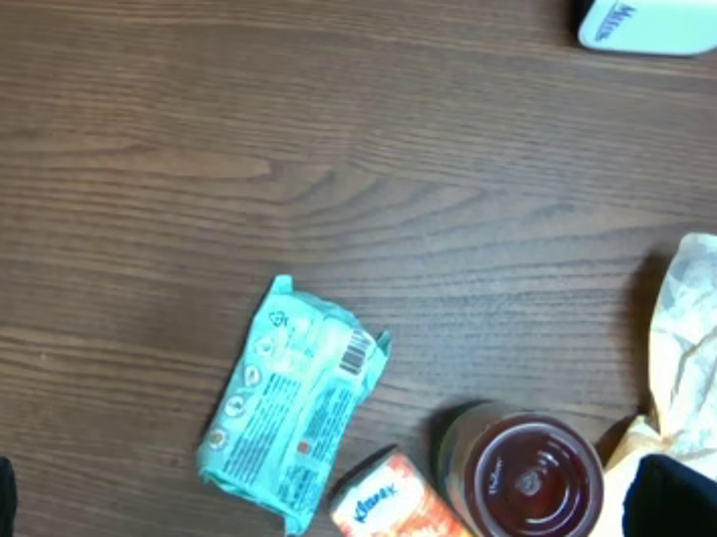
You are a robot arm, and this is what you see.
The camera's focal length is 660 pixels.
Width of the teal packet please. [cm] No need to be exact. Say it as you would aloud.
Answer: Seven centimetres.
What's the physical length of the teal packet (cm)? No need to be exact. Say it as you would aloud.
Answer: Eleven centimetres.
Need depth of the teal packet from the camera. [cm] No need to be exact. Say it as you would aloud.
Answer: Thirty-seven centimetres.
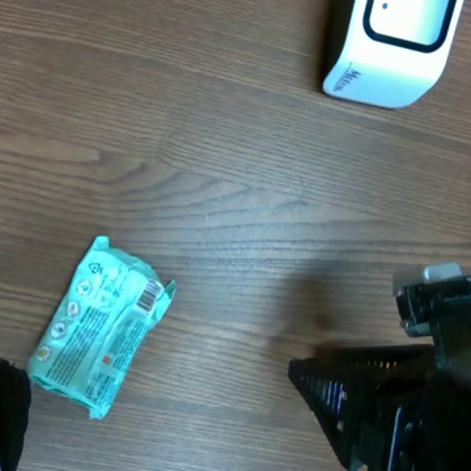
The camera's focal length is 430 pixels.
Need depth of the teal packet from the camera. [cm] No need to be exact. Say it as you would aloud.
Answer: Thirty-three centimetres.
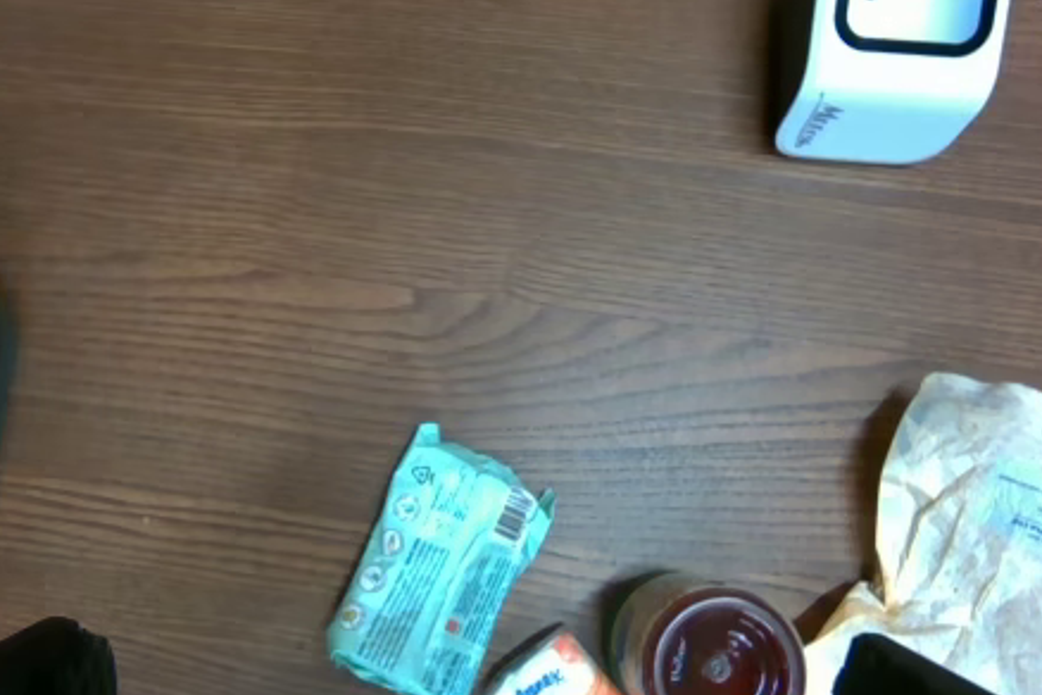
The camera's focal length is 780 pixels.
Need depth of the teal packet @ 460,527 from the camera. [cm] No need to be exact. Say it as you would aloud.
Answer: Thirty-seven centimetres.
